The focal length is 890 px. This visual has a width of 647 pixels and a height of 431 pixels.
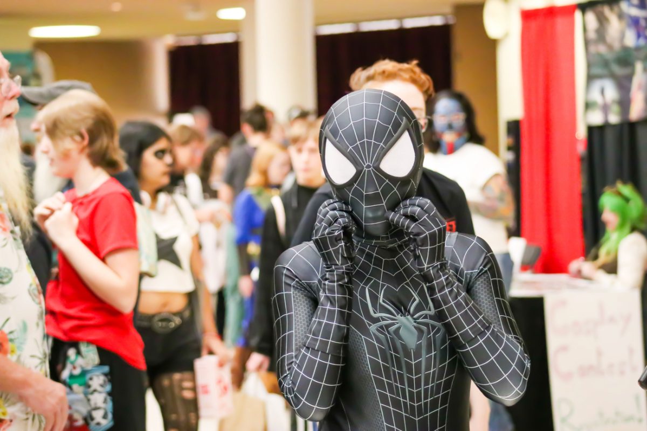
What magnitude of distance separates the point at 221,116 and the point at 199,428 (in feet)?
45.8

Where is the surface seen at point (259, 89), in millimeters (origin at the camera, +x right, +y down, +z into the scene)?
(-674, -1316, 9336)

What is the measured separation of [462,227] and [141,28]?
1378 centimetres

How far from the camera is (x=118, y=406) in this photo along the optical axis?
2598mm

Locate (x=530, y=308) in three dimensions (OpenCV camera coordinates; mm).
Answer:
(1020, 462, 4406)

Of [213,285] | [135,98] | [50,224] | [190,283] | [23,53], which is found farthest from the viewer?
[135,98]

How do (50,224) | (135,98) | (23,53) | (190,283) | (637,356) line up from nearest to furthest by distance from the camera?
(50,224) → (190,283) → (637,356) → (23,53) → (135,98)

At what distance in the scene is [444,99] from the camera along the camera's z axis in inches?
169

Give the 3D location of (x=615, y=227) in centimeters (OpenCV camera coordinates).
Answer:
(156, 6, 477)

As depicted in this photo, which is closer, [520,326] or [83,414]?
[83,414]

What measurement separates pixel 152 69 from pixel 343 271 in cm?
1557

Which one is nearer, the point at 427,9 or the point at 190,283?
the point at 190,283

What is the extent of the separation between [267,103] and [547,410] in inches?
213

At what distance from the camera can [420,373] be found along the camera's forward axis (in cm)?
158

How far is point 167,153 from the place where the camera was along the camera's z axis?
3498mm

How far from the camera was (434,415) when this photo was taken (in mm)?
1594

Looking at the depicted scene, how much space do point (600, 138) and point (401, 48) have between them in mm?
10400

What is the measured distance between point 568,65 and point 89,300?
568 centimetres

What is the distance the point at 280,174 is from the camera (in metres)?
5.22

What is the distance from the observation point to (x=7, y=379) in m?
1.84

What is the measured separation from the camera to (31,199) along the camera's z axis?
271cm

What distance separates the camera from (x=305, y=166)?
12.3 feet

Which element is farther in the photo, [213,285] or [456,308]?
[213,285]
